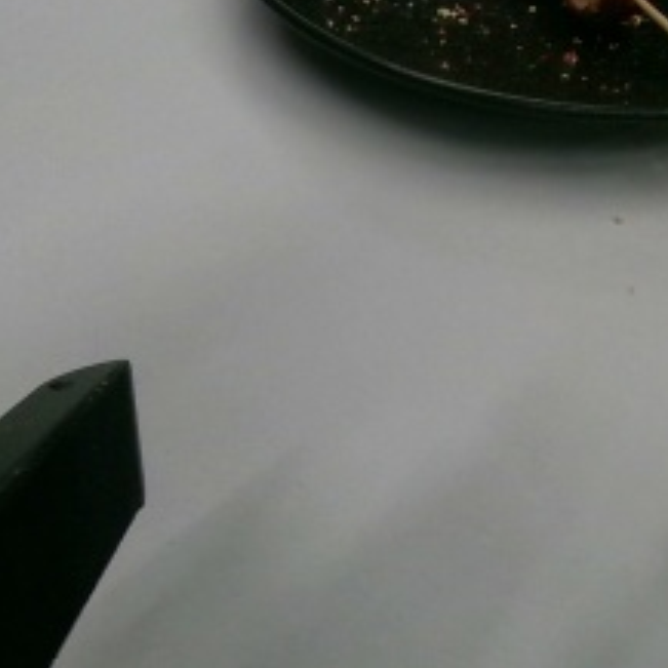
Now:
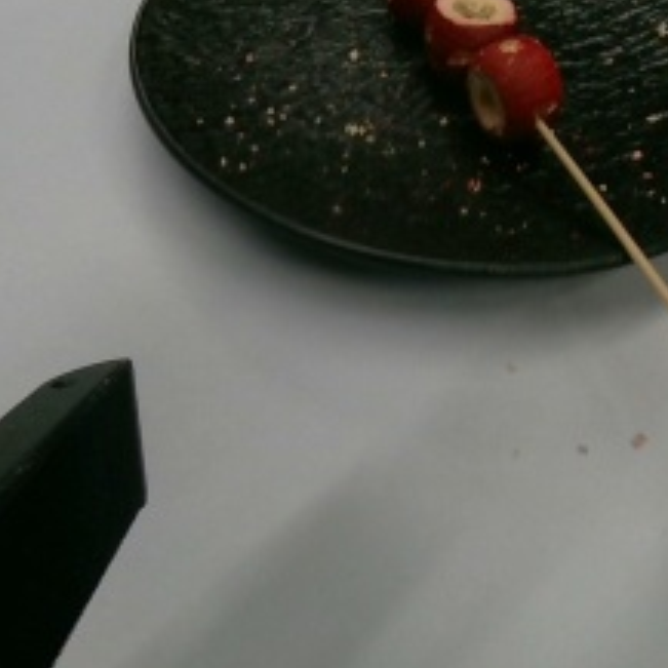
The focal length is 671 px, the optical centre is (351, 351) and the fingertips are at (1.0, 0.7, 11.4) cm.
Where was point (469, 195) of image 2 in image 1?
[567, 65]
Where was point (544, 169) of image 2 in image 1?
[636, 48]
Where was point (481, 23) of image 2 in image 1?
out of view
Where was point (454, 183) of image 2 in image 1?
[550, 57]
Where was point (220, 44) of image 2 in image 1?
out of view
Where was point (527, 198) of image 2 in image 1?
[625, 69]
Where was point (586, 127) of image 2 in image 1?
out of view
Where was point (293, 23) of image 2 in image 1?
out of view
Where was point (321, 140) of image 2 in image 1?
[416, 19]
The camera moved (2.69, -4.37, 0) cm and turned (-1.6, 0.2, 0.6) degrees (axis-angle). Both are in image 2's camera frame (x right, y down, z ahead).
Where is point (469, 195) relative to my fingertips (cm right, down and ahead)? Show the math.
In image 1: (567, 65)
Lens distortion: small
Corrected for the turn = (567, 65) rotated by (1.6, -0.2, -0.6) degrees = (564, 41)
Parallax in y = 41 - 195 = -154 px
Pixels from centre = 41 - 351 = -310 px
Depth = (focal length · move down - pixels from centre · move ahead) / parallax = (671 · (-4.37) - (-310) · 0) / (-154) = (-2932.27 - 0) / (-154) = -2932.27 / (-154) = 19.0 cm
Right of the camera = (x - centre x) · depth / focal length = (469 - 351) · 19.0 / 671 = 3.3 cm
Down from the camera = (y - centre y) · depth / focal length = (195 - 351) · 19.0 / 671 = -4.4 cm
Offset = (right, down, depth) - fingertips = (3.3, -4.4, 19.0) - (1.0, 0.7, 11.4) = (2.3, -5.1, 7.6) cm
If I closed now, would that point be between the fingertips? no
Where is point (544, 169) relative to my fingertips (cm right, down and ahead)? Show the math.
In image 1: (636, 48)
Lens distortion: small
Corrected for the turn = (636, 48) rotated by (1.6, -0.2, -0.6) degrees = (634, 23)
Parallax in y = 23 - 169 = -146 px
Pixels from centre = 23 - 351 = -328 px
Depth = (focal length · move down - pixels from centre · move ahead) / parallax = (671 · (-4.37) - (-328) · 0) / (-146) = (-2932.27 - 0) / (-146) = -2932.27 / (-146) = 20.1 cm
Right of the camera = (x - centre x) · depth / focal length = (544 - 351) · 20.1 / 671 = 5.8 cm
Down from the camera = (y - centre y) · depth / focal length = (169 - 351) · 20.1 / 671 = -5.5 cm
Offset = (right, down, depth) - fingertips = (5.8, -5.5, 20.1) - (1.0, 0.7, 11.4) = (4.8, -6.2, 8.7) cm
If I closed now, would that point be between the fingertips? no
